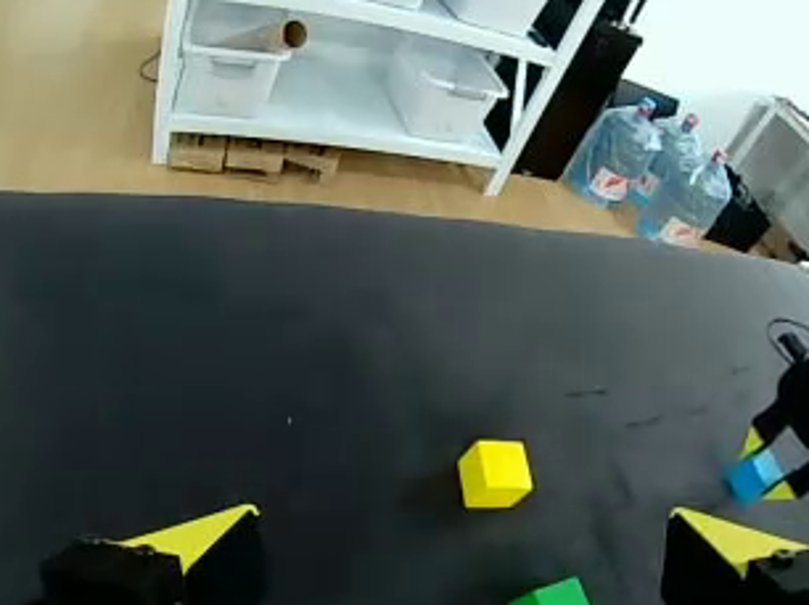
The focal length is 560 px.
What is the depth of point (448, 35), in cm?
140.6
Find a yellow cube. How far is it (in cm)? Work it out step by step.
Position in the image: (498, 466)
Edge pixels: (460, 479), (531, 469)
Span in pixels = √((531 - 460)² + (479 - 469)²) = 72 px
Physical span ≈ 4.0 cm
Depth = focal length · physical span / span in pixels = 560 · 4.0 / 72 = 31.1 cm
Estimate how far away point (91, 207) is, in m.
0.33
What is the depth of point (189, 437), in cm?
26.9
